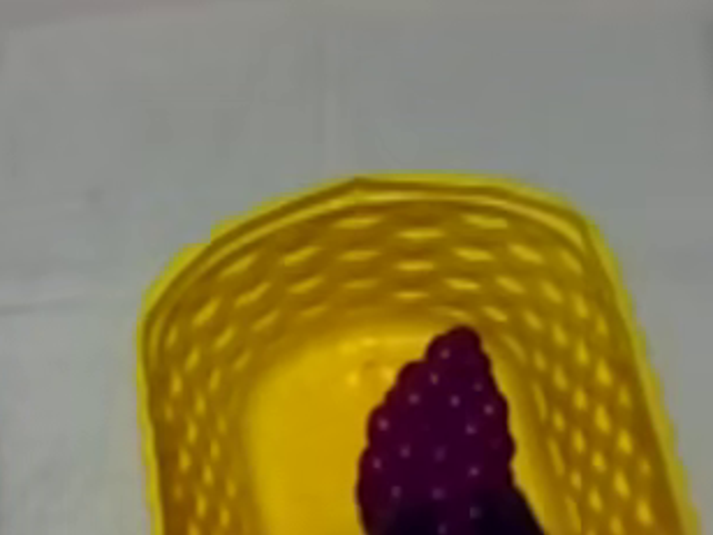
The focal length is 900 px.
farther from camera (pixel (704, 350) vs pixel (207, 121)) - pixel (207, 121)
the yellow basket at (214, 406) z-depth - 14.7 inches
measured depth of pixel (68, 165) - 19.1 inches
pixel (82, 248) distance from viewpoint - 18.1 inches
